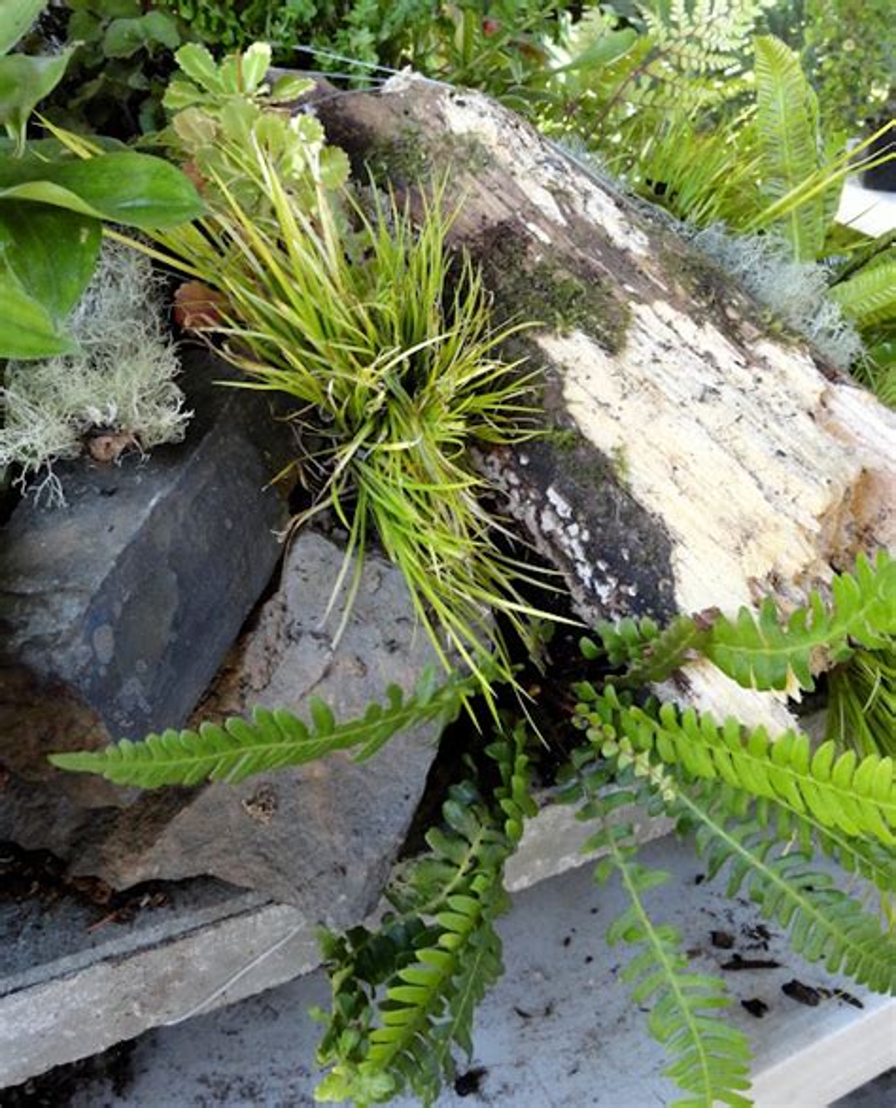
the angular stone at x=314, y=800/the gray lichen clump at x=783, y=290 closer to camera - The angular stone
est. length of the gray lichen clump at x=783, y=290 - 9.2 centimeters
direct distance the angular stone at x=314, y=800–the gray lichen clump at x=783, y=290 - 29.2 centimeters
